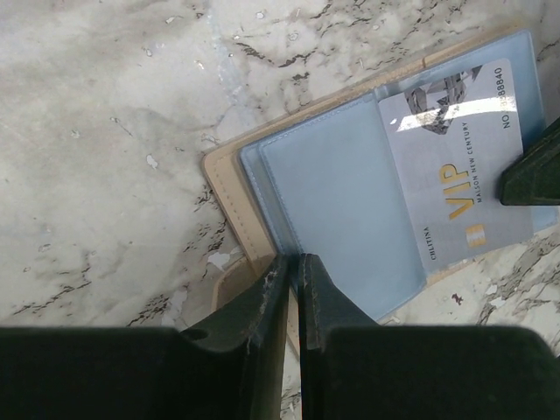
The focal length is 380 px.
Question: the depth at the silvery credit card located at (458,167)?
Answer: about 159 mm

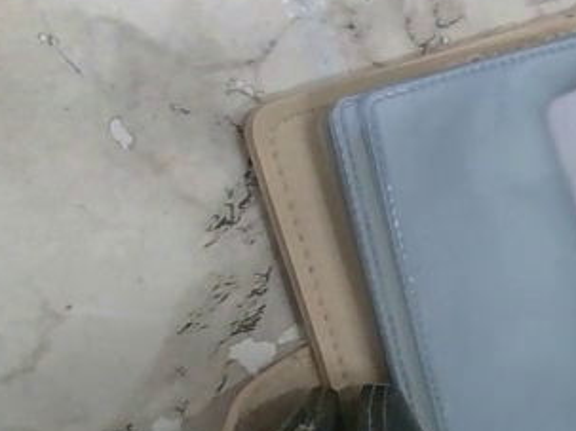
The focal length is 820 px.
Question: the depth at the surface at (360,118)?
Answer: about 142 mm

